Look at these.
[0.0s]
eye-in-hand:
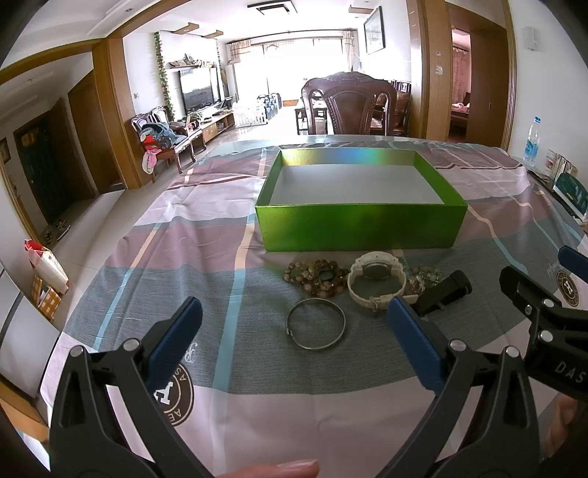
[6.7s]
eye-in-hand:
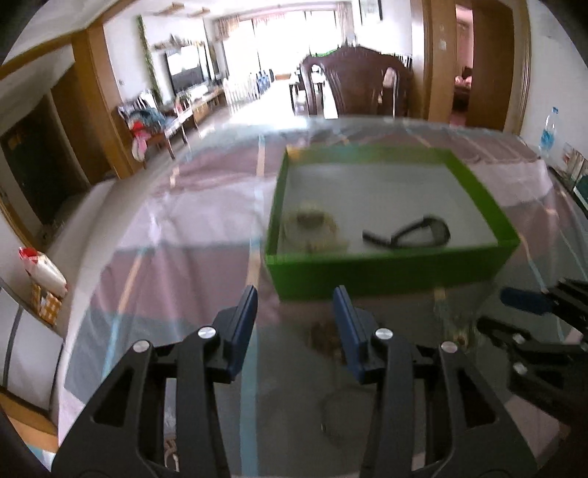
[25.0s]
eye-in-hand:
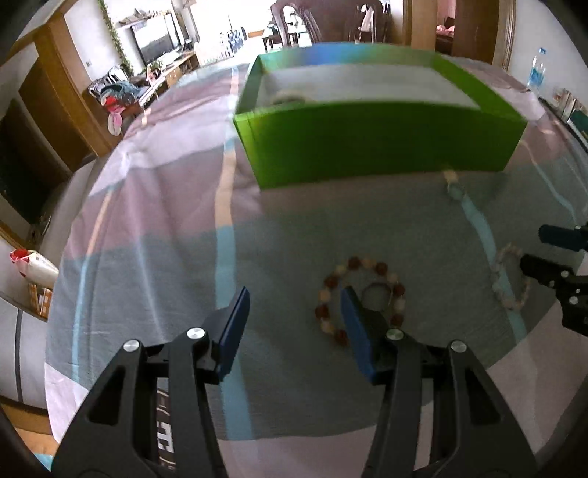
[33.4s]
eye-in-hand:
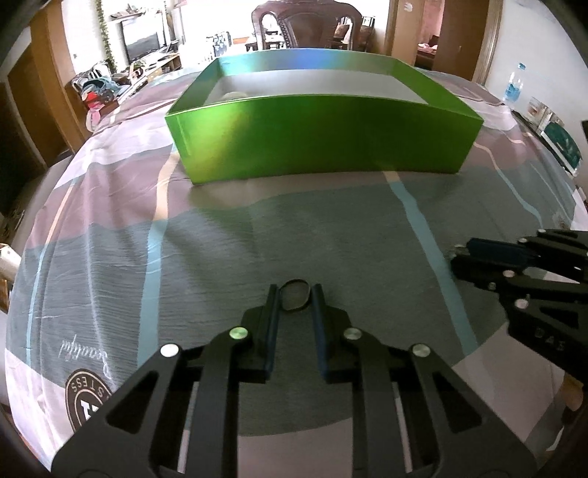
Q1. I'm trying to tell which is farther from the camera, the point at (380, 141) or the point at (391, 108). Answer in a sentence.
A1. That would be the point at (380, 141).

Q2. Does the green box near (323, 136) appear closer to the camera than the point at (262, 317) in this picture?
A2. No.

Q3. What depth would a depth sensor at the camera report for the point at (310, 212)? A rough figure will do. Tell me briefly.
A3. Looks like 0.17 meters.

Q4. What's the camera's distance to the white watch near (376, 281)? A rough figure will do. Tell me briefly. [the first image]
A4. 0.25 meters from the camera.

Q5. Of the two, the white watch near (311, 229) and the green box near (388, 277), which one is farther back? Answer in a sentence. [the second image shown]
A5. I think the white watch.

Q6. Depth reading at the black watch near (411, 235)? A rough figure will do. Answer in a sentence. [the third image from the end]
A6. The camera is 0.26 meters from the black watch near (411, 235).

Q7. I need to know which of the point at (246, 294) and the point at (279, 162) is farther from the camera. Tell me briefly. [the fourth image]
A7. Probably the point at (279, 162).

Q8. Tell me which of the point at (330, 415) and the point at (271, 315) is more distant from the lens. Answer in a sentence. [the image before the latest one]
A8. That would be the point at (271, 315).

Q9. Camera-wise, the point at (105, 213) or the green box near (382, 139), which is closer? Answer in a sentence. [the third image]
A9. The green box near (382, 139) is closest.

